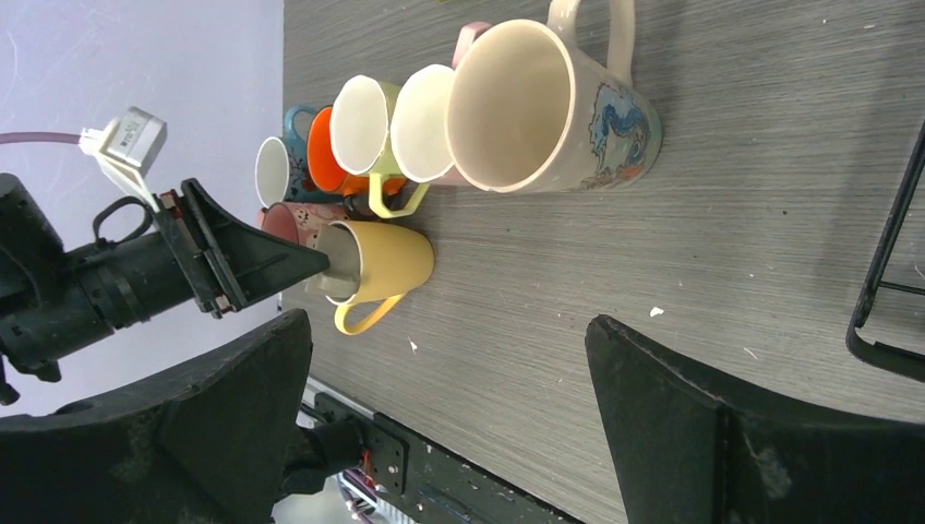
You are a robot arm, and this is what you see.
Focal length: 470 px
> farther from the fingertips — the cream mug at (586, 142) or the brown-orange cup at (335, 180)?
the brown-orange cup
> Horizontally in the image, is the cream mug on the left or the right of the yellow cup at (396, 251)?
right
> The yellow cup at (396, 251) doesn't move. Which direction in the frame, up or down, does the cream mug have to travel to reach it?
down
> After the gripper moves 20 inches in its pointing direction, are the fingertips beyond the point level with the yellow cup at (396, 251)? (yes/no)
yes
